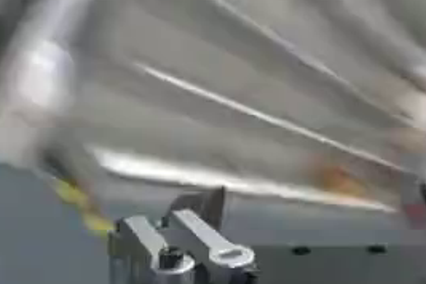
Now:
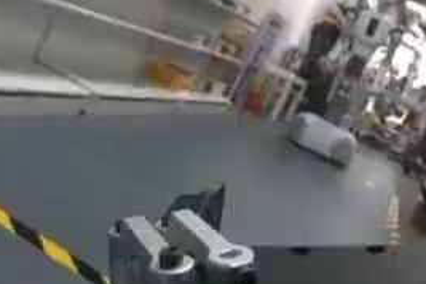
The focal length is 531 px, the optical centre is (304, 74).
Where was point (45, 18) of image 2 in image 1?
[233, 122]
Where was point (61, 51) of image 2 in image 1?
[242, 153]
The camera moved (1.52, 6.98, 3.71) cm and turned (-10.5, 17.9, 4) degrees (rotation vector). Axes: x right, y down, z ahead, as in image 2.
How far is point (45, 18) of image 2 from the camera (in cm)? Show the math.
In image 1: (233, 122)
Lens distortion: small
With the camera's turn undone = (233, 122) rotated by (10.5, -17.9, -4) degrees = (51, 35)
Shift in y = 35 - 18 = 17 px
Pixels from centre = 35 - 74 = -39 px
Depth = (focal length * move down - pixels from centre * move ahead) / shift = (531 * 6.98 - (-39) * 3.71) / 17 = (3706.38 - (-144.69)) / 17 = 3851.07 / 17 = 226.5 cm
